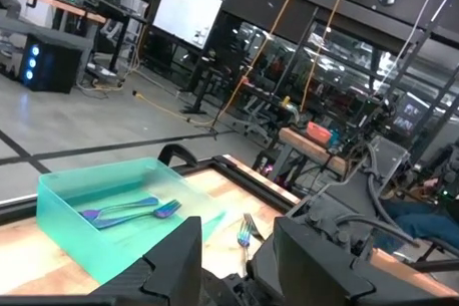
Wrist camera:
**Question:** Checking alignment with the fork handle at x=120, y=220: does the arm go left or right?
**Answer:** Left

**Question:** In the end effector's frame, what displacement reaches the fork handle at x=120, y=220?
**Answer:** Left 5.8 inches, down 7.2 inches and forward 13.8 inches

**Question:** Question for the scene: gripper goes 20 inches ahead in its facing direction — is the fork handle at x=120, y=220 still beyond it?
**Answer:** No

